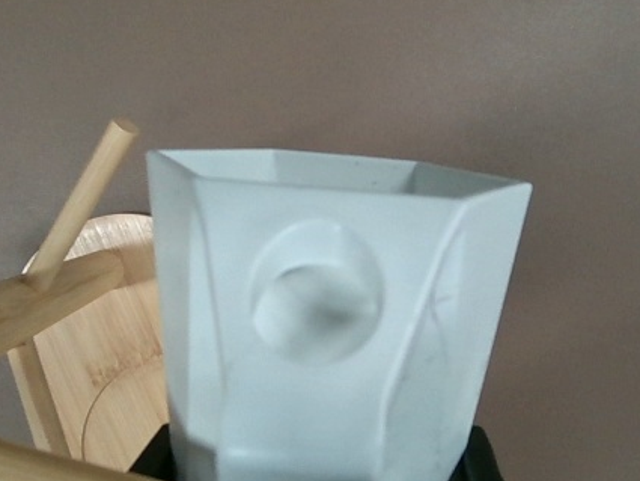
Distance from the spot at column 47, row 189 to the cup located at column 323, row 382? -> Approximately 30.4 cm.
Which is nearer to the camera, would you say: the spot at column 184, row 229 or the spot at column 630, row 385? -> The spot at column 184, row 229.
Tell me how far it is between the spot at column 416, row 201 and the spot at column 622, row 257. -> Approximately 36.1 cm.
How far back from the lens is the cup located at column 323, row 382? -> Approximately 11.8 cm.
distance from camera to the spot at column 335, row 100? -> Approximately 38.0 cm.
